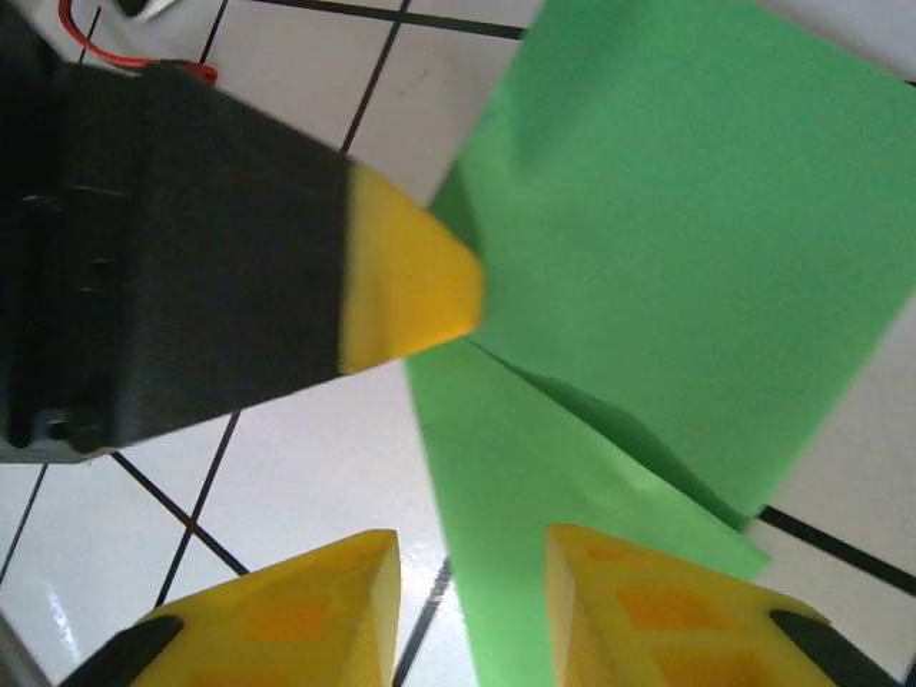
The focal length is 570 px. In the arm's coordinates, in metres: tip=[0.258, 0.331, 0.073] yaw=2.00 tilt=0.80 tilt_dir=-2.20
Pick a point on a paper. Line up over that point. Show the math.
Paper: pixel (517, 465)
Where the gripper would land: (576, 524)
Gap right in the image ≈ -0.016 m
Gap up in the image ≈ 0.015 m
Image right, in the arm's axes = (cos(yaw), sin(yaw)) = (cos(2.00), sin(2.00)) = (-0.416, 0.909)
Image up, in the arm's axes = (-sin(yaw), cos(yaw)) = (-0.909, -0.416)
Move = gap right × image right + gap up × image up = -0.016 × (-0.416, 0.909) + 0.015 × (-0.909, -0.416) = (-0.007, -0.021) m
Goal = tip + move = (0.258, 0.331) + (-0.007, -0.021) = (0.251, 0.310) m
Distance to move = √((-0.007)² + (-0.021)²) = 0.022 m
Lined up already (within 0.02 m)? 0.022 ≥ 0.02, so no
